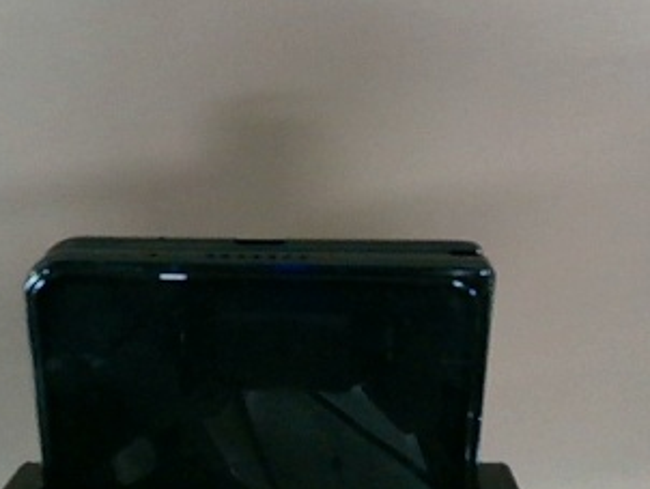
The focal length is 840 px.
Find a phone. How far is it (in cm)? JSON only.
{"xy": [259, 406], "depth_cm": 12.9}
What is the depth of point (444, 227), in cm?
25.7
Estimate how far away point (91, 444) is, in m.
0.132
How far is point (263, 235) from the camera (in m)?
0.253
